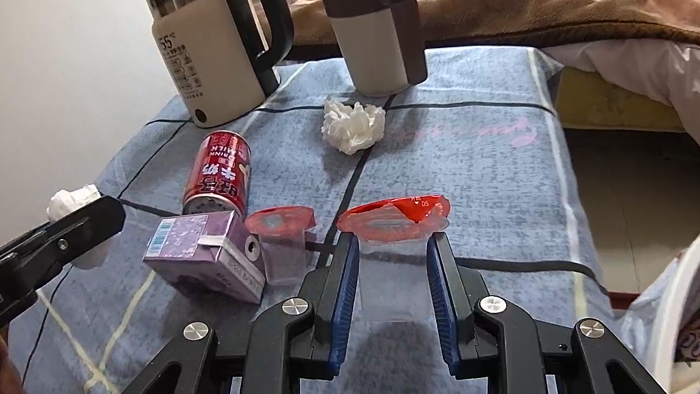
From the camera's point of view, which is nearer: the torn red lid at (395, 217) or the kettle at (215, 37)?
the torn red lid

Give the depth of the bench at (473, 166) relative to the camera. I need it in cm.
23.9 centimetres

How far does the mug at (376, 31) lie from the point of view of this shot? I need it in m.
0.295 metres

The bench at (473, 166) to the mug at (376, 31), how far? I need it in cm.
15.6 centimetres

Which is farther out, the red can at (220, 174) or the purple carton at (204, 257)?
the red can

